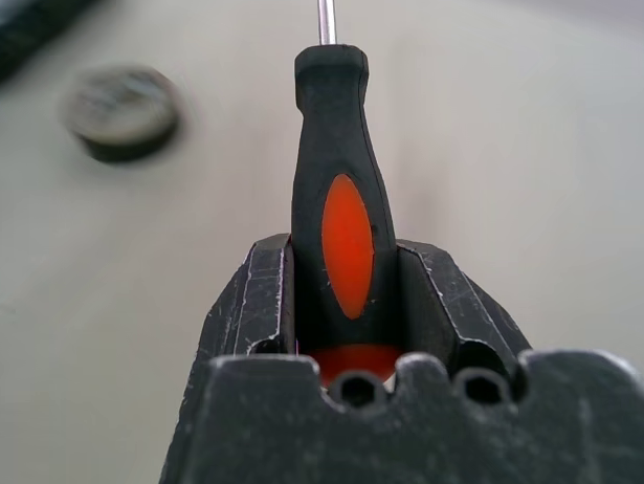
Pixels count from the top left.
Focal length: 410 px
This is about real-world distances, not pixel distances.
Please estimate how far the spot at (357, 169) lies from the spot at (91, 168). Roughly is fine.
161 millimeters
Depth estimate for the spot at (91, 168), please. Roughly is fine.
196 millimeters
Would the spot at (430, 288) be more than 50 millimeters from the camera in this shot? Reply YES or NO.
YES
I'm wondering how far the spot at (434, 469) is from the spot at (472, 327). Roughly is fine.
23 millimeters
